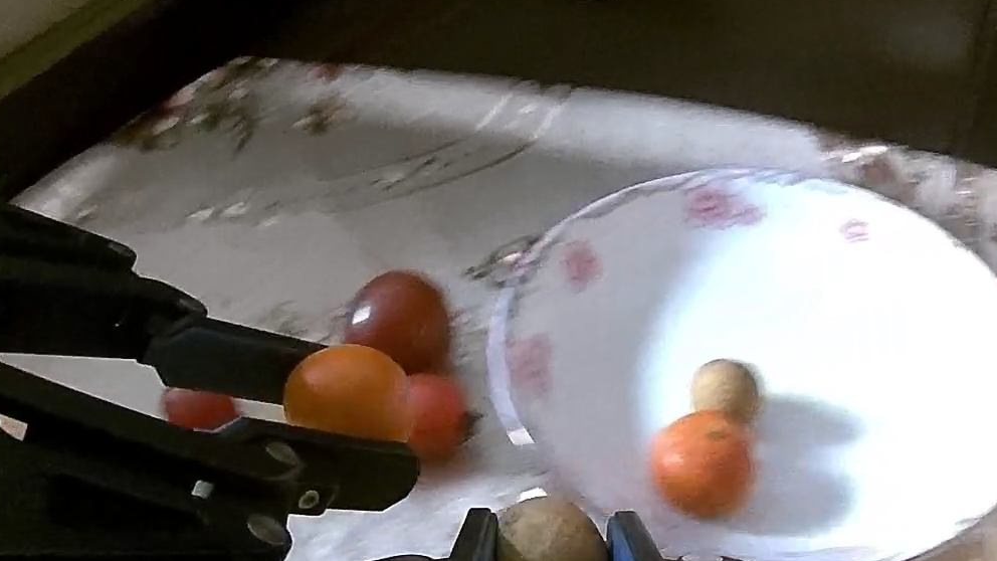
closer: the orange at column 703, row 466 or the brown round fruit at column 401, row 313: The orange
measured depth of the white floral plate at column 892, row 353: 9.4 in
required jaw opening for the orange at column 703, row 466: 1.1 in
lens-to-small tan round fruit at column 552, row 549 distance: 4.9 in
